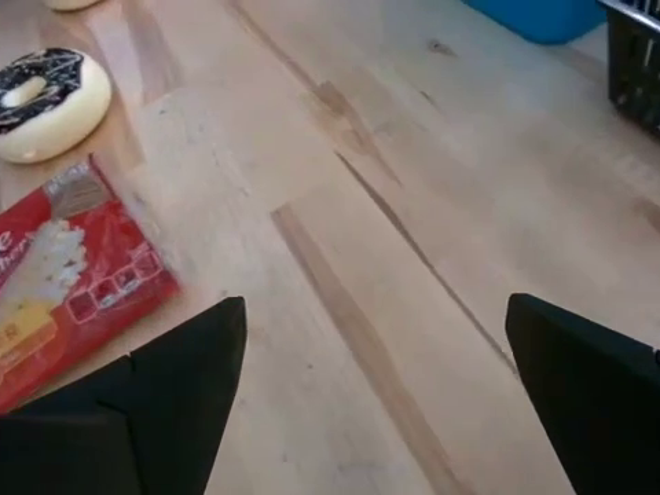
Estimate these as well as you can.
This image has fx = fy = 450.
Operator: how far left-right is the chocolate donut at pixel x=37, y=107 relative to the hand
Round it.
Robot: left 18 centimetres
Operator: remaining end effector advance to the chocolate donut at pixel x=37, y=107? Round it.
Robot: 16 centimetres
